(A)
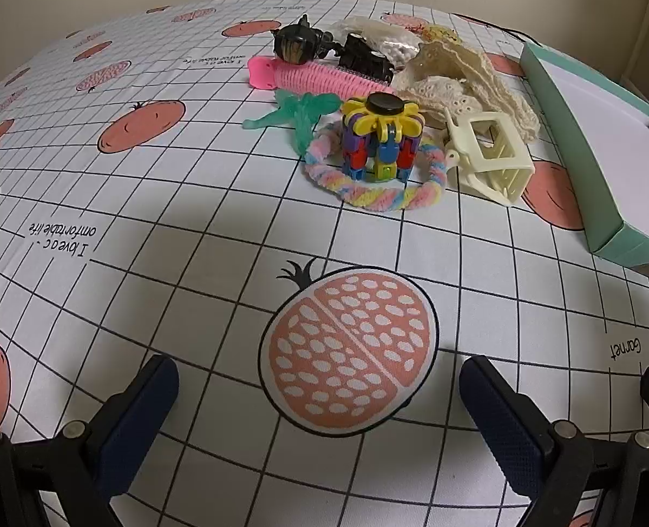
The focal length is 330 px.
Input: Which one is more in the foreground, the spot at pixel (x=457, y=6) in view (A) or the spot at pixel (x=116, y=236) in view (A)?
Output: The spot at pixel (x=116, y=236) in view (A), I think.
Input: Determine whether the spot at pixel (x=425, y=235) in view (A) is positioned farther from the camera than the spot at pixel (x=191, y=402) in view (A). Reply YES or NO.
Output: YES
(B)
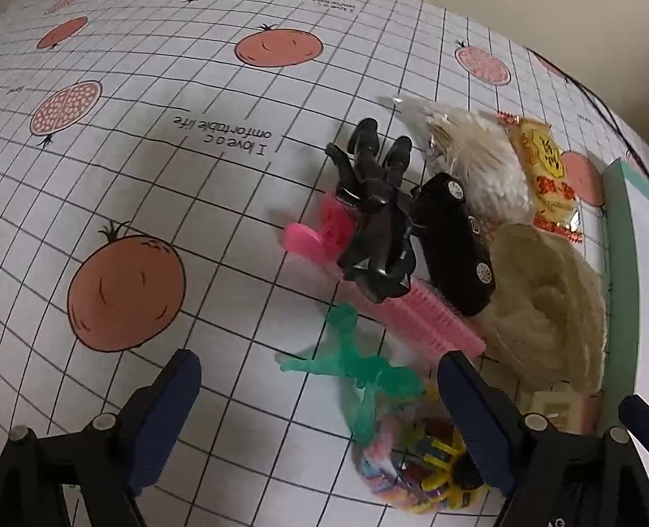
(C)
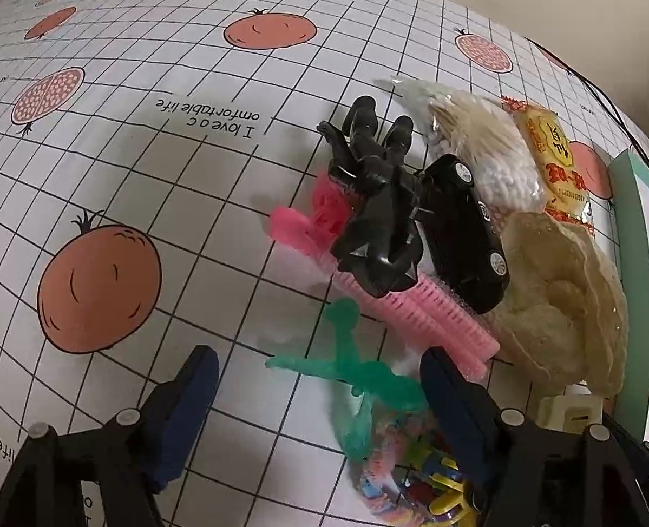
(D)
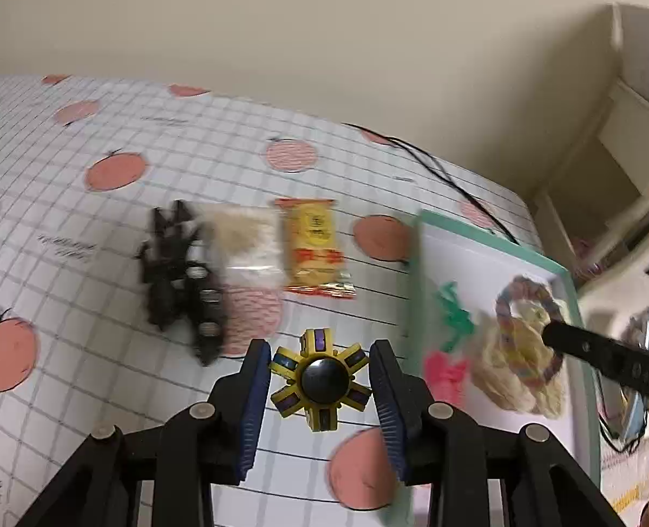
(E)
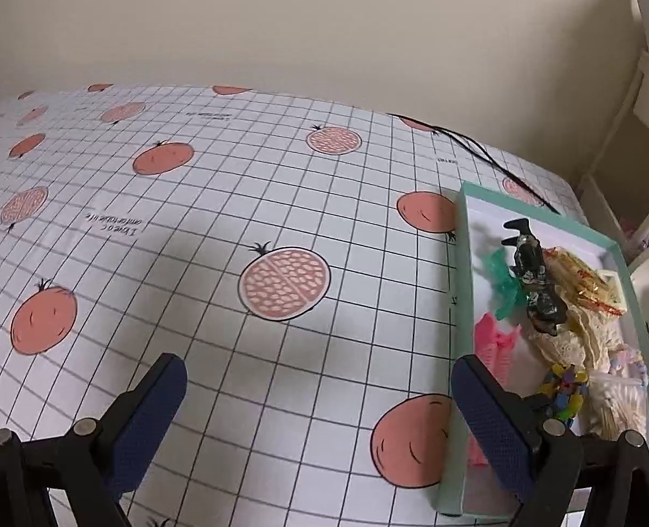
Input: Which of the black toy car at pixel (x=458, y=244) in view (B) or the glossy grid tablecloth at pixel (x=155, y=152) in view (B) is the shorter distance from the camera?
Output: The black toy car, I think.
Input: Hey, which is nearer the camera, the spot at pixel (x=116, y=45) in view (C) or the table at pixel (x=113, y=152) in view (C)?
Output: The table at pixel (x=113, y=152) in view (C) is closer to the camera.
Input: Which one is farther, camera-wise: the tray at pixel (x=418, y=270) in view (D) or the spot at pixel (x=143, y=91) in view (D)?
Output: The spot at pixel (x=143, y=91) in view (D) is the more distant one.
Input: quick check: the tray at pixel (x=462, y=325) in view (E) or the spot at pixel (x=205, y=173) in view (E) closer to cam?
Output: The tray at pixel (x=462, y=325) in view (E) sits closer.
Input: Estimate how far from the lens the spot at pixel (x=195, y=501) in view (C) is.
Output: That's 0.103 m.
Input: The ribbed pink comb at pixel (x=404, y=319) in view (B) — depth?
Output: Roughly 0.141 m from the viewpoint.
